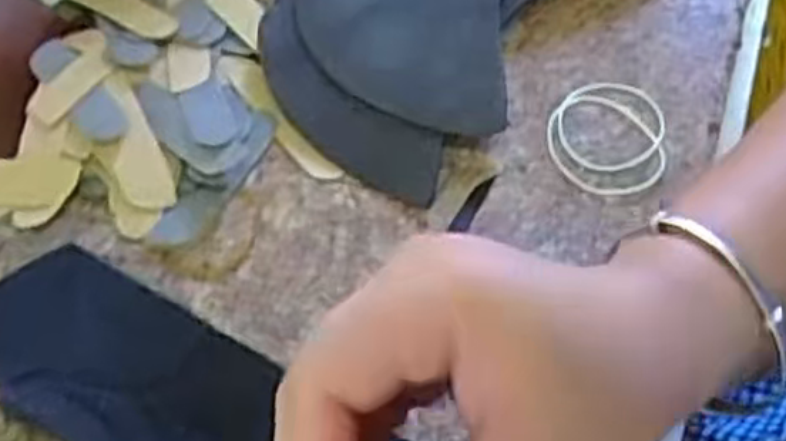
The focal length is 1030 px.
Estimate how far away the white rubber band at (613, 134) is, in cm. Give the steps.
Edge pixels: (545, 140), (666, 140)
Real size ≈ 5.4 cm
Apparent size = 666 − 545 = 121 px
Distance from the camera = focal length × real size ÷ apparent size = 1030 × 5.4 ÷ 121 = 46.0 cm
